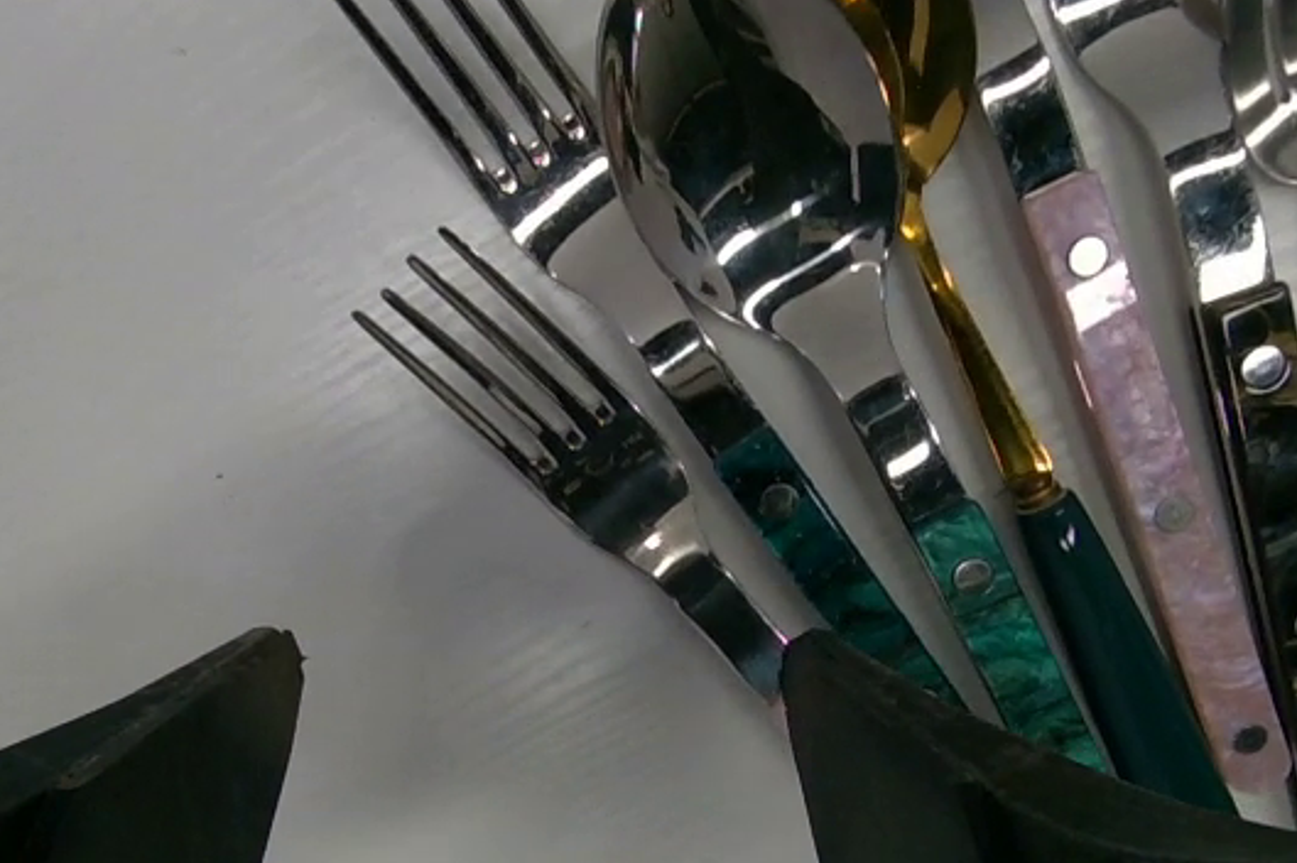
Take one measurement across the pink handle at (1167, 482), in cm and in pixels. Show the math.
True span ≈ 1.2 cm
Endpoints: (1120, 499), (1196, 473)
Span in pixels = √((1196 − 1120)² + (499 − 473)²) = 80 px
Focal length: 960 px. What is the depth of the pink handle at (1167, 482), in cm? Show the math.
Depth = focal length × true span ÷ span in pixels = 960 × 1.2 ÷ 80 = 14.4 cm
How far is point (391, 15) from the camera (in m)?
0.15
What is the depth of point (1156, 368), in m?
0.15
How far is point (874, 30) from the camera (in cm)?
13.5
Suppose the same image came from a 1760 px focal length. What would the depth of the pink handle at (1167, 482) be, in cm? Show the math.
Depth = focal length × true span ÷ span in pixels = 1760 × 1.2 ÷ 80 = 26.4 cm
